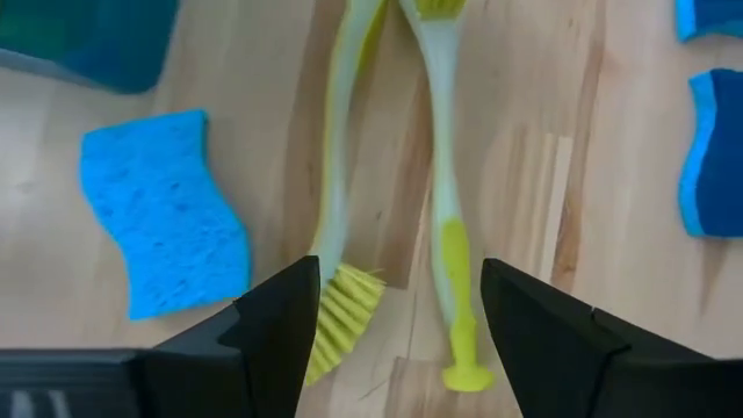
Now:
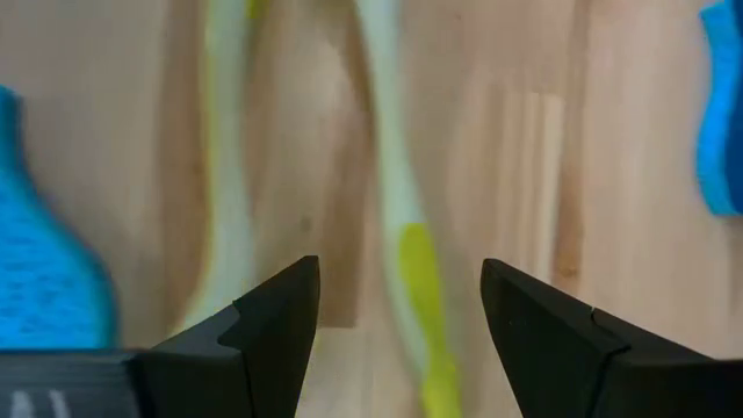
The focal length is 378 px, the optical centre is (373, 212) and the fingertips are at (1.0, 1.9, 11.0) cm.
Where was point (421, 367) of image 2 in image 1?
[450, 319]
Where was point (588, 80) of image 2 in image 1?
[593, 126]
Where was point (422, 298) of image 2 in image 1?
[456, 271]
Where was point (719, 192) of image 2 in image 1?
[693, 218]
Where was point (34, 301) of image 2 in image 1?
[212, 243]
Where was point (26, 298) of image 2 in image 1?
[207, 242]
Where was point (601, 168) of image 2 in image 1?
[599, 193]
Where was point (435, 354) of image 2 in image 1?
[461, 310]
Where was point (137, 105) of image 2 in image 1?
[278, 124]
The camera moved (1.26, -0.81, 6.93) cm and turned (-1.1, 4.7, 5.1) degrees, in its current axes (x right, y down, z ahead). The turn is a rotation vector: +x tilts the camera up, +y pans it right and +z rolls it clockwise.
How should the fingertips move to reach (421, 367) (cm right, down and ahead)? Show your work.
Match in image 1: (450, 319)
Lens distortion: small
With the camera's turn undone = (450, 319) rotated by (1.1, -4.7, -5.1) degrees = (427, 304)
Disparity in y = 304 - 367 = -63 px
Pixels from centre = 304 - 212 = 92 px
Depth = (focal length * move down - pixels from centre * move ahead) / disparity = (378 * (-0.81) - 92 * 6.93) / (-63) = (-306.18 - 637.56) / (-63) = -943.74 / (-63) = 15.0 cm
Right of the camera = (x - centre x) * depth / focal length = (421 - 373) * 15.0 / 378 = 1.9 cm
Down from the camera = (y - centre y) * depth / focal length = (367 - 212) * 15.0 / 378 = 6.2 cm
From the fingertips = (right, down, depth) - fingertips = (1.9, 6.2, 15.0) - (1.0, 1.9, 11.0) = (0.9, 4.3, 4.0) cm
If I closed now, would that point be between the fingertips? no
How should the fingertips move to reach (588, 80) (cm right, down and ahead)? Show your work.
Match in image 1: (593, 126)
Lens distortion: small
With the camera's turn undone = (593, 126) rotated by (1.1, -4.7, -5.1) degrees = (546, 105)
Disparity in x = 546 - 588 = -42 px
Pixels from centre = 546 - 373 = 173 px
Depth = (focal length * move right - pixels from centre * move ahead) / disparity = (378 * 1.26 - 173 * 6.93) / (-42) = (476.28 - 1198.89) / (-42) = -722.61 / (-42) = 17.2 cm
Right of the camera = (x - centre x) * depth / focal length = (588 - 373) * 17.2 / 378 = 9.8 cm
Down from the camera = (y - centre y) * depth / focal length = (80 - 212) * 17.2 / 378 = -6.0 cm
From the fingertips = (right, down, depth) - fingertips = (9.8, -6.0, 17.2) - (1.0, 1.9, 11.0) = (8.8, -7.9, 6.2) cm
If I closed now, would that point be between the fingertips? no
